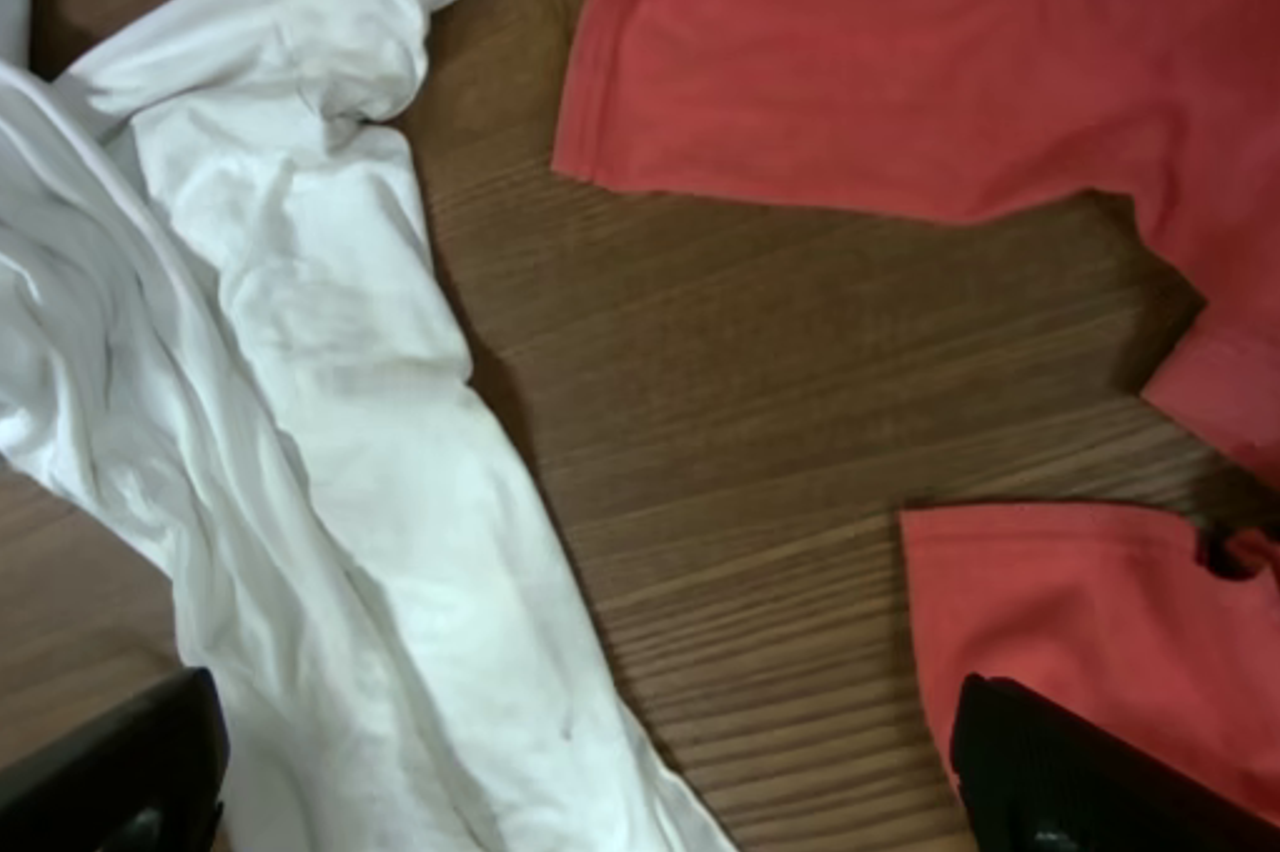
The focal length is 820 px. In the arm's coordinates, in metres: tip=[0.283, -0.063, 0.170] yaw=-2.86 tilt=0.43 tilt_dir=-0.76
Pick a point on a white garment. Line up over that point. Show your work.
White garment: pixel (126, 294)
Spot straight below the gripper: (731, 489)
Gap right in the picture ~ -0.234 m
Gap up in the picture ~ 0.068 m
Picture right, in the arm's axes = (cos(yaw), sin(yaw)) = (cos(-2.86), sin(-2.86)) = (-0.961, -0.278)
Picture up, in the arm's axes = (-sin(yaw), cos(yaw)) = (0.278, -0.961)
Move = gap right * picture right + gap up * picture up = -0.234 * (-0.961, -0.278) + 0.068 * (0.278, -0.961) = (0.244, 0.000) m
New position = tip + move = (0.283, -0.063) + (0.244, 0.000) = (0.527, -0.063) m
Distance to move = sqrt(0.244**2 + 0.000**2) = 0.244 m
Already lined up (within 0.02 m)? 0.244 >= 0.02, so no
